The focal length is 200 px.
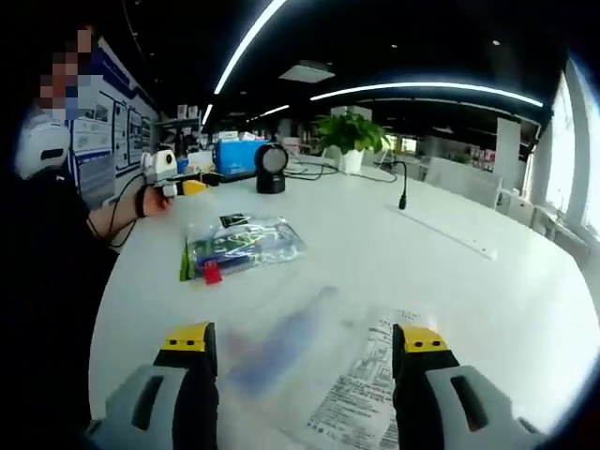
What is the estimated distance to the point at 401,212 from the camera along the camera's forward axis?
440 mm

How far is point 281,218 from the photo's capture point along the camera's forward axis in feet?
1.09

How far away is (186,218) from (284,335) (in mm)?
336

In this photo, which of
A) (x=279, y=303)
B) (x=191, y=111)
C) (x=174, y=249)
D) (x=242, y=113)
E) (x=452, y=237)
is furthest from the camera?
(x=242, y=113)

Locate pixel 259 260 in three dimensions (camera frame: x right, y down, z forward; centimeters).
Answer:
(-6.4, 3.5, 23.1)

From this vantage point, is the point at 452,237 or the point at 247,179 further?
the point at 247,179

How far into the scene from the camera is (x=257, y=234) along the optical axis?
0.27 m

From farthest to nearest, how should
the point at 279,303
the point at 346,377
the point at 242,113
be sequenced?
the point at 242,113 → the point at 279,303 → the point at 346,377

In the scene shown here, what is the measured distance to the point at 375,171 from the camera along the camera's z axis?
1.06 m

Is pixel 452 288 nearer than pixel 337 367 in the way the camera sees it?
No

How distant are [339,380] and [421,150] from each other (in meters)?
5.96

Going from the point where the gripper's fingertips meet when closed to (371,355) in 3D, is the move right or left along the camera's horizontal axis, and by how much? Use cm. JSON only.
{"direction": "right", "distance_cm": 3.5}

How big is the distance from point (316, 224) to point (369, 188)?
1.198 ft

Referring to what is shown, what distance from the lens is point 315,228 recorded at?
335 millimetres

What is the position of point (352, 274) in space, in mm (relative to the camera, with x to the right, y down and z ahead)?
(47, 50, 225)

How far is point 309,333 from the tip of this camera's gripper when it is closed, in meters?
0.04

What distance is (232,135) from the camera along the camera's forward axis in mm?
684

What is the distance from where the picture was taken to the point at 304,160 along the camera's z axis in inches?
50.94

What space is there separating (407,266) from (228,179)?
61.7cm

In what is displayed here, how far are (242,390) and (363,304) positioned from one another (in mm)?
134

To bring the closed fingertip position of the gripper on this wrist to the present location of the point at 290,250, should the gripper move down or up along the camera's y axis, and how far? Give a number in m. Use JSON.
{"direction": "up", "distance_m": 0.030}

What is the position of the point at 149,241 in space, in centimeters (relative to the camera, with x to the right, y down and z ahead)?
(-28.5, 1.8, 26.1)

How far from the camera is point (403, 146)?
16.008ft

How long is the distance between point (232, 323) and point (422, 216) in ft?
1.48

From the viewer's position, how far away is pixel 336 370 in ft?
0.38

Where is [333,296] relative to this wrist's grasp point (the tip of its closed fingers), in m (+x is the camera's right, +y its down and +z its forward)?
(0.010, 0.010, 0.063)

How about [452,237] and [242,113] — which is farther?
[242,113]
